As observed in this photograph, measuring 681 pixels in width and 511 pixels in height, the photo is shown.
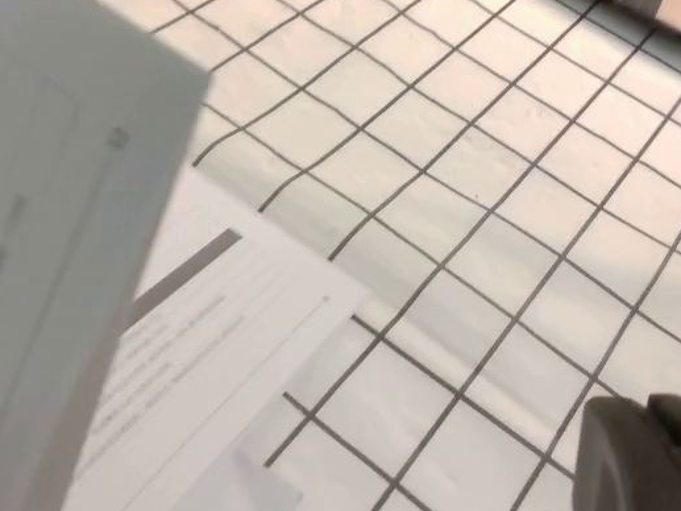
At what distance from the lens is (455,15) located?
20.65 inches

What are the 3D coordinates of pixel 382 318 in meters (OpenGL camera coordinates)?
(0.019, -0.028, -0.358)

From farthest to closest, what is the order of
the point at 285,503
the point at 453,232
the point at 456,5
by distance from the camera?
the point at 456,5 → the point at 453,232 → the point at 285,503

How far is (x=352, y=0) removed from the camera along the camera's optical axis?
515 millimetres

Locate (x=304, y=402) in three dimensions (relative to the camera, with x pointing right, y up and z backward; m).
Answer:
(-0.014, -0.059, -0.318)

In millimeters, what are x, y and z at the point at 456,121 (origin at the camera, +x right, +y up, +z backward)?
(66, 77, -458)

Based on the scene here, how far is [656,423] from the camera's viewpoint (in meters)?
0.101

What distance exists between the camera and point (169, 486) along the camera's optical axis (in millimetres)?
280

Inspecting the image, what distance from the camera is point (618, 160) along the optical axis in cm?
46.3

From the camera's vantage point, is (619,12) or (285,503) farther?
(619,12)

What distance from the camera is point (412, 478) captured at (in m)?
0.313

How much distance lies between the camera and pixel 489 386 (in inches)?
13.66

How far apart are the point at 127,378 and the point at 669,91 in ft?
1.290

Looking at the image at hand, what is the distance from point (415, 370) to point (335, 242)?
0.076m

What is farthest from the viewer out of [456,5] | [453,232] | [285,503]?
[456,5]

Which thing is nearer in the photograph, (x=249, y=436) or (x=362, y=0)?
(x=249, y=436)

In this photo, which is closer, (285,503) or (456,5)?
(285,503)

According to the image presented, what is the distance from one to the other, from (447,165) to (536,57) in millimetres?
129

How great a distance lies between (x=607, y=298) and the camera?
1.291 ft

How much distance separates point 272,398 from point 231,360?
0.023m

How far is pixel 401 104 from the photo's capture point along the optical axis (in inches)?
18.06

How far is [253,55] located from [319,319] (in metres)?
0.191

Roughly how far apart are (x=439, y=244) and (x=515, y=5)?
233 mm
